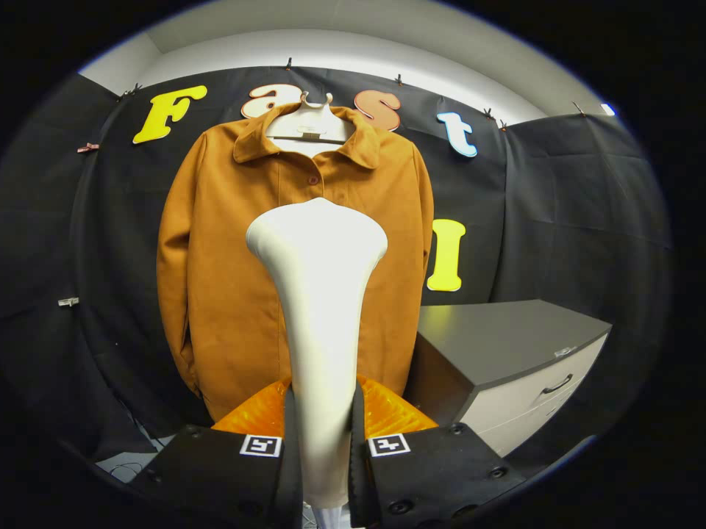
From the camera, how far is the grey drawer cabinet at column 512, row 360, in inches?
9.6 inches
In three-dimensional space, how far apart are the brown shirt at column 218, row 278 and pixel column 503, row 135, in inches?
58.5 inches
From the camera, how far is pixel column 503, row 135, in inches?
37.0 inches
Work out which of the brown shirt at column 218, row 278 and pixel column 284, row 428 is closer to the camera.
Pixel column 284, row 428
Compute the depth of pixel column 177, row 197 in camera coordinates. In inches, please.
10.9 inches
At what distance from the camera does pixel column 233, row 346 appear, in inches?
11.6 inches
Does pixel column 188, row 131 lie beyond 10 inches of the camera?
Yes
